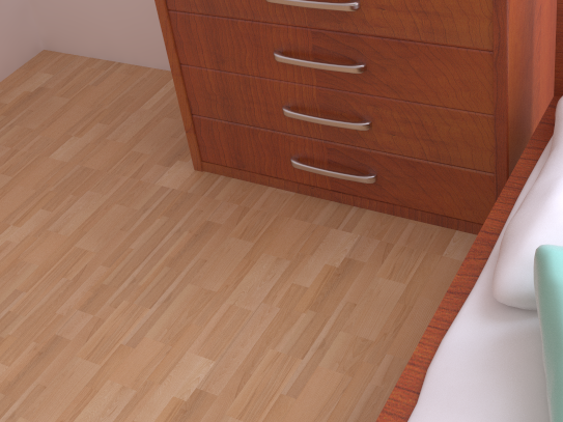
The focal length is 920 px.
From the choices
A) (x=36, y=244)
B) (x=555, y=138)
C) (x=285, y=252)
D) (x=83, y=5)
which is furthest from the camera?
(x=83, y=5)

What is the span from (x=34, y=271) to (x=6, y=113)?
2.54ft

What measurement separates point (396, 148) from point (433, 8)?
361 millimetres

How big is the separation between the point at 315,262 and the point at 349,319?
0.19 meters

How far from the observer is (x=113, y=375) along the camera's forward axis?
1845 millimetres

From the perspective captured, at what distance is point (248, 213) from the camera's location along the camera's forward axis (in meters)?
2.19

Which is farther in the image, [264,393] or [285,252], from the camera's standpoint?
[285,252]

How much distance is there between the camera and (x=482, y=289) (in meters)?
1.48

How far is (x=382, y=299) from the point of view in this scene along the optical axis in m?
1.91

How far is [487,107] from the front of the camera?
181 cm

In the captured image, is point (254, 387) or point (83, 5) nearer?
point (254, 387)

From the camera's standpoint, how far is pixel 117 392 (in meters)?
1.81

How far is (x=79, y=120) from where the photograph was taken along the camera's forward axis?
8.62ft

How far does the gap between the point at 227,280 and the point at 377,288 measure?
0.33 meters

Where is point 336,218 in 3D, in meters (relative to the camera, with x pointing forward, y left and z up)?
(2.13, -0.13, -0.02)

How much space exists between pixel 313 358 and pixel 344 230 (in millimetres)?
379

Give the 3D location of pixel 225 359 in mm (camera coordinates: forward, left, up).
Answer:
(1842, 112, -292)

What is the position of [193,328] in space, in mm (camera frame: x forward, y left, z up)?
(1919, 183, -241)

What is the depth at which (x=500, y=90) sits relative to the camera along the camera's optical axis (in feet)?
5.79

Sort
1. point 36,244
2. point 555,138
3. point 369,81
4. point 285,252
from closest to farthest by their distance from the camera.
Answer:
point 555,138 < point 369,81 < point 285,252 < point 36,244

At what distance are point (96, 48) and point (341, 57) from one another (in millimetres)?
1228

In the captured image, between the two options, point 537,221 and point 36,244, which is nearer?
point 537,221

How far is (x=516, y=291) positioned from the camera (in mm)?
1403
